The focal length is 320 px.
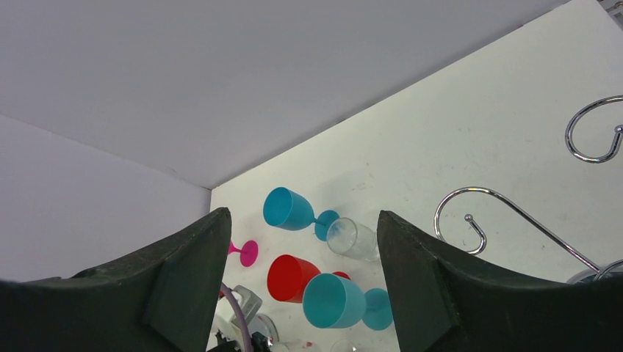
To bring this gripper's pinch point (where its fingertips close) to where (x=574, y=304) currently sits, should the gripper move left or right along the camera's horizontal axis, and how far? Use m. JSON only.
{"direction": "right", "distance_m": 0.040}

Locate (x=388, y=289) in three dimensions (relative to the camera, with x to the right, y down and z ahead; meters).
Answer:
(0.032, 0.046, 0.128)

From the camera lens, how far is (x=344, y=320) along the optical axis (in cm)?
47.0

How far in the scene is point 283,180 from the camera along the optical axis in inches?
36.11

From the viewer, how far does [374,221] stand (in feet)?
2.213

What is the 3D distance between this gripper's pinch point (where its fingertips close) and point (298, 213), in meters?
0.481

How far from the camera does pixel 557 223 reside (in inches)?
18.48

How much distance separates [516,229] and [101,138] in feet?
3.233

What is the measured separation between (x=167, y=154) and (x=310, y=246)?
519 mm

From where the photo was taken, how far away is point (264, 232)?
885mm

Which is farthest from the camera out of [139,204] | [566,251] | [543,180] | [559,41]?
[139,204]

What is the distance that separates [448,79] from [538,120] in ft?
0.678

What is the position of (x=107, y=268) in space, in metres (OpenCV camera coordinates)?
(-0.050, 0.023, 0.078)

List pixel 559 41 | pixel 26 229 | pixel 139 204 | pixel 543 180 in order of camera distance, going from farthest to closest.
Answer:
pixel 139 204, pixel 26 229, pixel 559 41, pixel 543 180

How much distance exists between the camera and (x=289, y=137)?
910mm

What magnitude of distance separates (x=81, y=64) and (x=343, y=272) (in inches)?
27.39

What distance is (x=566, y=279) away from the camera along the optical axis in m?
0.440

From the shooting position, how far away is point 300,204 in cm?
63.4

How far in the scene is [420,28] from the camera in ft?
2.039

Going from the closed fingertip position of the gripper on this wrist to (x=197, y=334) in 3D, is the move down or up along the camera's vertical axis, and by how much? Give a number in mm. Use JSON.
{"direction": "down", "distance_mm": 34}

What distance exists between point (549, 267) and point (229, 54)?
66.7 centimetres

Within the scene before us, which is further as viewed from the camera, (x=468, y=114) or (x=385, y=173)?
(x=385, y=173)

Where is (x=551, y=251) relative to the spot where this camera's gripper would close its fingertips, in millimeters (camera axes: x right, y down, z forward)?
(358, 94, 312)

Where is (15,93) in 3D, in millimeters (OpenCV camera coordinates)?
(-656, -183, 703)

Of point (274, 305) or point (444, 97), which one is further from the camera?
point (274, 305)

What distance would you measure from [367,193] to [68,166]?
2.520 feet

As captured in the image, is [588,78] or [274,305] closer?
[588,78]
